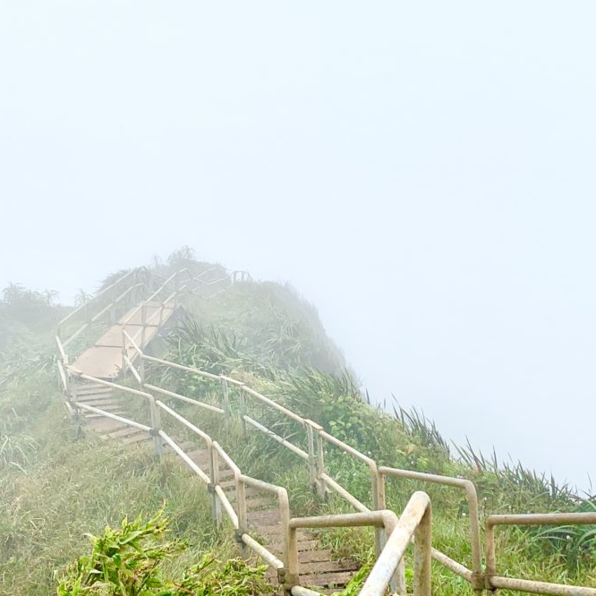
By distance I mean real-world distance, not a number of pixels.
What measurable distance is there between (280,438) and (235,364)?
273 inches

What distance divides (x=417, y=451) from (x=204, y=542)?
4495mm

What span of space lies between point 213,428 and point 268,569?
648cm

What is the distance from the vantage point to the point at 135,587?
8.74 feet

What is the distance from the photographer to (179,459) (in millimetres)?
10412

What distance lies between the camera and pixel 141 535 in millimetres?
2775

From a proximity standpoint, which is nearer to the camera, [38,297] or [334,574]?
[334,574]

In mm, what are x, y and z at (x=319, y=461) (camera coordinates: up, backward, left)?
(-2133, -8754, -274)

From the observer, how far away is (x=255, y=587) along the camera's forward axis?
4.64 meters

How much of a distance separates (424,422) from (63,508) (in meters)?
6.25

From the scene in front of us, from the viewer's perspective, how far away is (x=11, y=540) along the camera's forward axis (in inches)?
394

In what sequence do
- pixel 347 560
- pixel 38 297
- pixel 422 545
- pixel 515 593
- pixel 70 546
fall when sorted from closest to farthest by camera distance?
1. pixel 422 545
2. pixel 515 593
3. pixel 347 560
4. pixel 70 546
5. pixel 38 297

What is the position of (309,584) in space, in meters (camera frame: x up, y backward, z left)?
(-2.36, -5.61, -0.09)

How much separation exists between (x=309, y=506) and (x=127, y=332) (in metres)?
12.1

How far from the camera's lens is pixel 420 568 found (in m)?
2.22

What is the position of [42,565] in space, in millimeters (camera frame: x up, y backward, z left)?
(-3496, -8896, 3361)

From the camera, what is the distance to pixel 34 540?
386 inches

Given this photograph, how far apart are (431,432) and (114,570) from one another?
32.0 ft

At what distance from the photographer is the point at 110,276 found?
2698 cm

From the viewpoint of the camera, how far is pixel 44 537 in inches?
384

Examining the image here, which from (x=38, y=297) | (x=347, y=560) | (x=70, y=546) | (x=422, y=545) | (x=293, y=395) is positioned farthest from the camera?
(x=38, y=297)

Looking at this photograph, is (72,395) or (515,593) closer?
(515,593)

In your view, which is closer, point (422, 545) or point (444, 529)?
point (422, 545)
